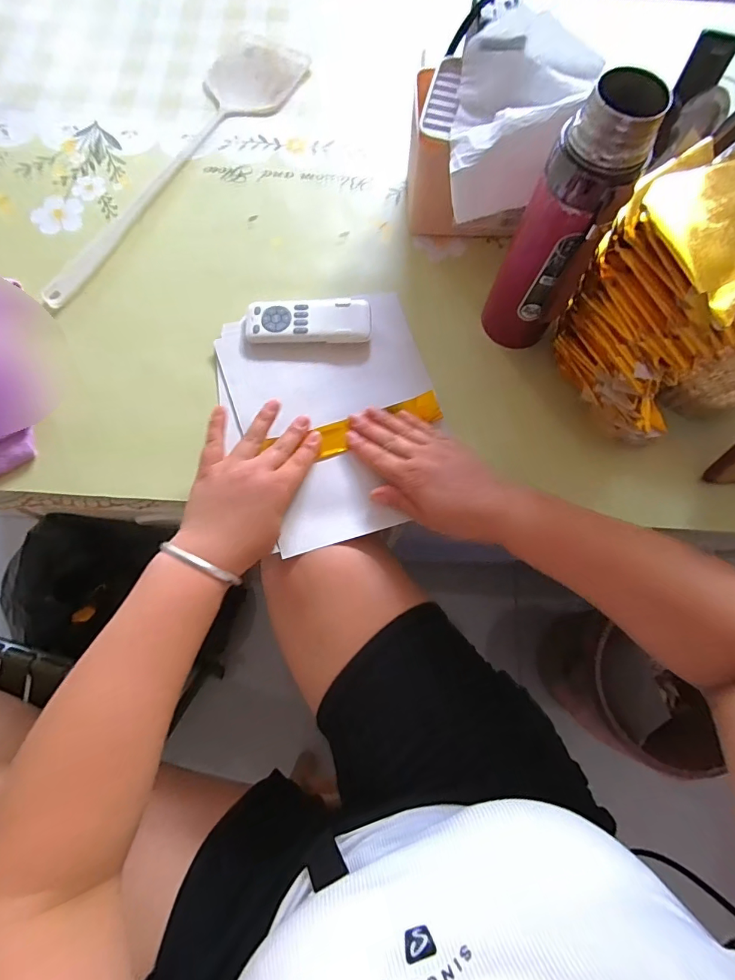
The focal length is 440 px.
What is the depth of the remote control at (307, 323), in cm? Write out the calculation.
Edge pixels: (243, 320), (371, 320)
Real size parallel to the image plane ≈ 13.2 cm
Size in pixels = 371 - 243 = 128 px
Depth = focal length · real size / size in pixels = 440 · 13.2 / 128 = 45.4 cm
